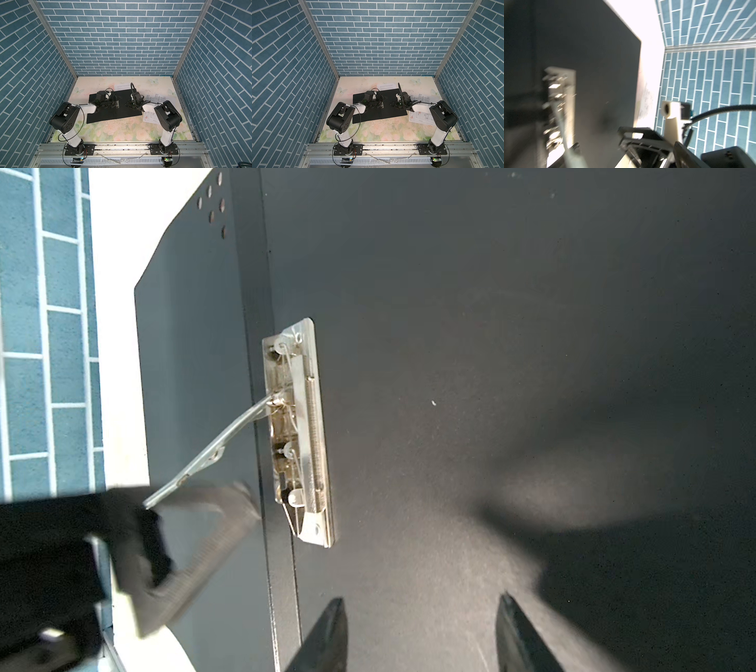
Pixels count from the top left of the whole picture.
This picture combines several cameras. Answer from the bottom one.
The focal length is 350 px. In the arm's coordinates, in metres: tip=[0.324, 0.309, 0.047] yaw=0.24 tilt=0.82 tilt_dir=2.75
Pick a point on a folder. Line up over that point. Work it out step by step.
Folder: pixel (557, 303)
Where the gripper would land: (469, 573)
Error right in the picture ~ 0.028 m
Error up in the picture ~ 0.078 m
Picture right, in the arm's axes = (cos(yaw), sin(yaw)) = (cos(0.24), sin(0.24)) = (0.971, 0.238)
Picture up, in the arm's axes = (-sin(yaw), cos(yaw)) = (-0.238, 0.971)
Move = error right * picture right + error up * picture up = 0.028 * (0.971, 0.238) + 0.078 * (-0.238, 0.971) = (0.009, 0.082) m
Target = tip + move = (0.324, 0.309) + (0.009, 0.082) = (0.333, 0.391) m
Length of the move = sqrt(0.009**2 + 0.082**2) = 0.082 m
Lined up before the move (within 0.02 m)? 0.082 >= 0.02, so no
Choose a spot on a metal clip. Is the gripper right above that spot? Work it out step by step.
Metal clip: pixel (298, 433)
Where the gripper would land: (469, 573)
Error right in the picture ~ -0.092 m
Error up in the picture ~ 0.039 m
Picture right, in the arm's axes = (cos(yaw), sin(yaw)) = (cos(0.24), sin(0.24)) = (0.971, 0.238)
Picture up, in the arm's axes = (-sin(yaw), cos(yaw)) = (-0.238, 0.971)
Move = error right * picture right + error up * picture up = -0.092 * (0.971, 0.238) + 0.039 * (-0.238, 0.971) = (-0.099, 0.016) m
Target = tip + move = (0.324, 0.309) + (-0.099, 0.016) = (0.225, 0.325) m
Length of the move = sqrt((-0.099)**2 + 0.016**2) = 0.100 m
Lined up (within 0.02 m)? 0.100 >= 0.02, so no
